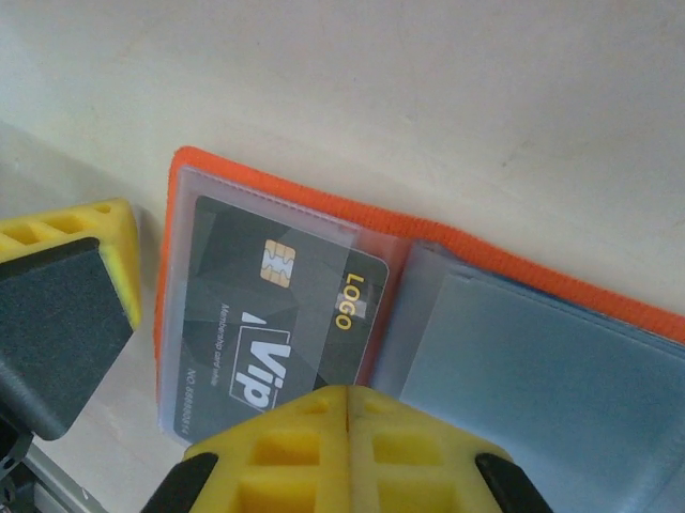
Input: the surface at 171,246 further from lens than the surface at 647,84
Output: yes
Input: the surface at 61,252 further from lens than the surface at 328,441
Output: yes
